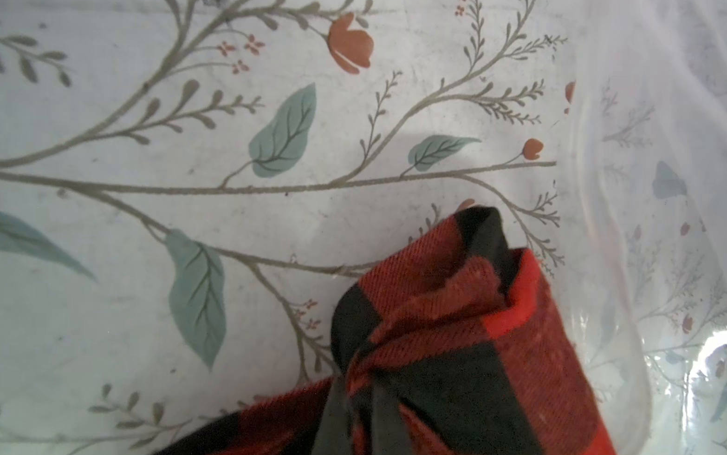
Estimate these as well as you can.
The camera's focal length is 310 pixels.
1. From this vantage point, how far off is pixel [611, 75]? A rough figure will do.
About 130mm.
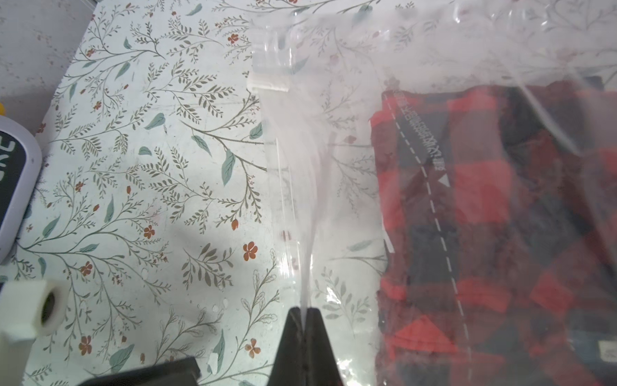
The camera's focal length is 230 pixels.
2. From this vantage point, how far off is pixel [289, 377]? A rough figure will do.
About 64mm.
